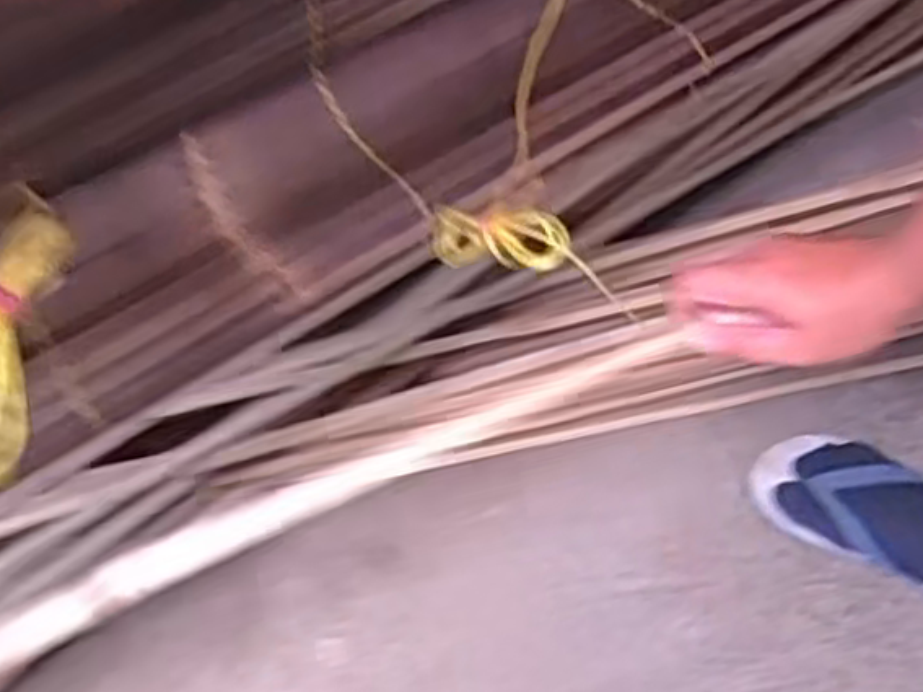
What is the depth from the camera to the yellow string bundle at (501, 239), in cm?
51.8
